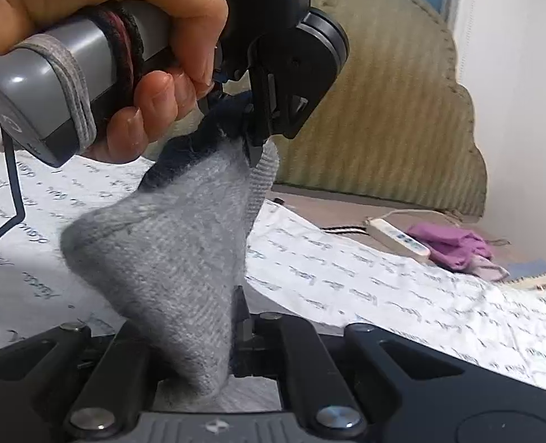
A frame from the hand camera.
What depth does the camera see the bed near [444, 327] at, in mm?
493 mm
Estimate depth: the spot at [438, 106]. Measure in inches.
61.7 in
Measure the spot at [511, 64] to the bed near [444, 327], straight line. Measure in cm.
199.9 cm
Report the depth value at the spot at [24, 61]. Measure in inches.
3.7 in
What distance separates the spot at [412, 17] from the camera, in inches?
52.6 in
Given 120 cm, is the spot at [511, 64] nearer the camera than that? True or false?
false
